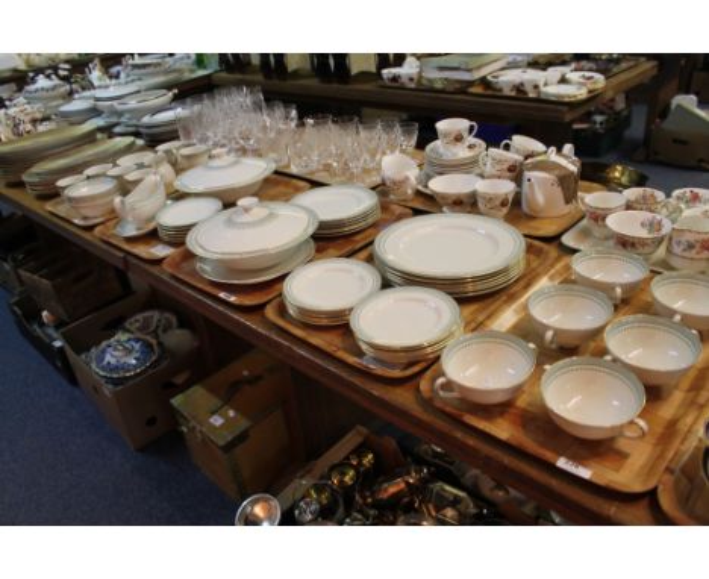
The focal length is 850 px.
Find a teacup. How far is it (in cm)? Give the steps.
Position in the image: (594, 399)
Endpoints: (541, 379), (647, 426)
Size in pixels = sqrt((647 - 541)**2 + (426 - 379)**2) = 116 px
True size ~ 15.9 cm
Distance from the camera = focal length * true size / size in pixels = 850 * 15.9 / 116 = 116.5 cm
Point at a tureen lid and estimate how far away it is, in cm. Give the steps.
Position in the image: (252, 229)
Endpoints: (187, 241), (317, 219)
Size in pixels = sqrt((317 - 187)**2 + (241 - 219)**2) = 132 px
True size ~ 23.8 cm
Distance from the camera = focal length * true size / size in pixels = 850 * 23.8 / 132 = 153.3 cm
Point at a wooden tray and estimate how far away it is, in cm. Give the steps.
Position in the image: (374, 367)
Endpoints: (287, 331), (553, 261)
Size in pixels = sqrt((553 - 287)**2 + (331 - 261)**2) = 275 px
True size ~ 43.8 cm
Distance from the camera = focal length * true size / size in pixels = 850 * 43.8 / 275 = 135.4 cm
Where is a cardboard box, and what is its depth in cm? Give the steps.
Position in the image: (141, 391)
Endpoints: (105, 308), (159, 435)
Size in pixels = sqrt((159 - 105)**2 + (435 - 308)**2) = 138 px
True size ~ 34.6 cm
Distance from the camera = focal length * true size / size in pixels = 850 * 34.6 / 138 = 213.1 cm
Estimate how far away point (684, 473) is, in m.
1.069
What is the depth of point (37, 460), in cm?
216.0
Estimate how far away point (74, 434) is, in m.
2.237
